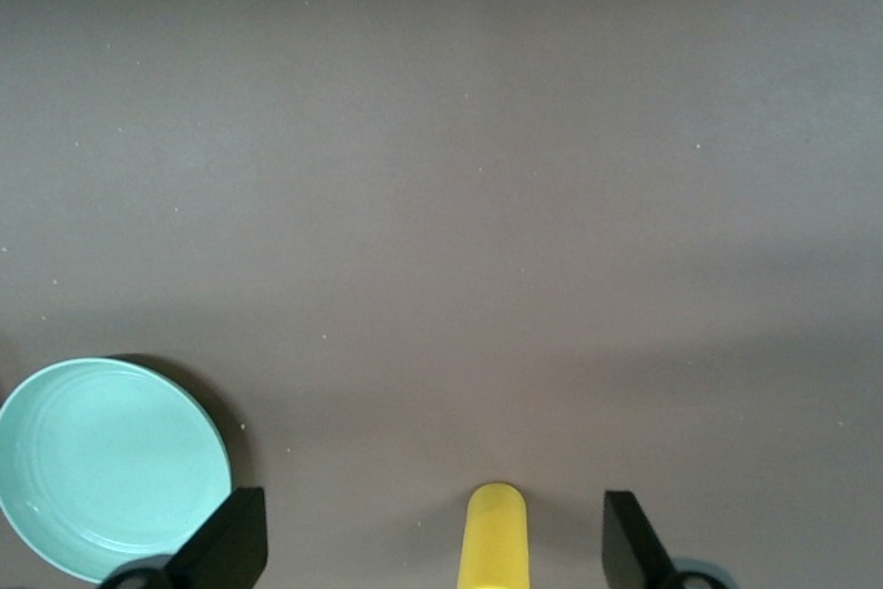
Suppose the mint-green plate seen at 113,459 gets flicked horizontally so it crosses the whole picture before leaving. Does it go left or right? Right
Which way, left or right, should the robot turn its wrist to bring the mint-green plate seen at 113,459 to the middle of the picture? Left
